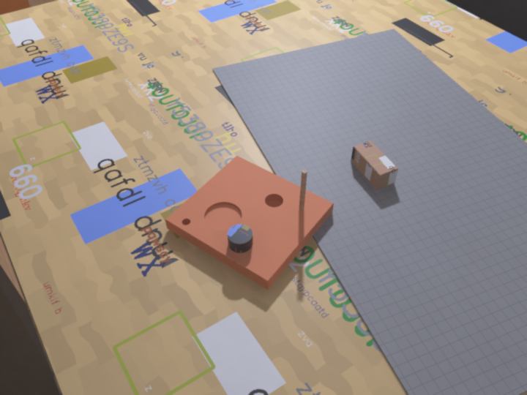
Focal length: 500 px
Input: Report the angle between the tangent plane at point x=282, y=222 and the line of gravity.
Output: 90°.
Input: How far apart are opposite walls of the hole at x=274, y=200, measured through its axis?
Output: 2cm.
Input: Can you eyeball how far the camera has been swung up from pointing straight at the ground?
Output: 43°.
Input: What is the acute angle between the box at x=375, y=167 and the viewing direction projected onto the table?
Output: 26°.
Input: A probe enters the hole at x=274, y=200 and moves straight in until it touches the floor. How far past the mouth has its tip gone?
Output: 1cm.
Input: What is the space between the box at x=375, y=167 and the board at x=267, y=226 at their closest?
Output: 7cm.
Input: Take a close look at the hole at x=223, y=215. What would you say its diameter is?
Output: 4cm.
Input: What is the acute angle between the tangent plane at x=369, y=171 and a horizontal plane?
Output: 90°.
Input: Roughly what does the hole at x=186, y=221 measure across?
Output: 1cm.
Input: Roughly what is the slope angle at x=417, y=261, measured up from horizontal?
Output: 0°.
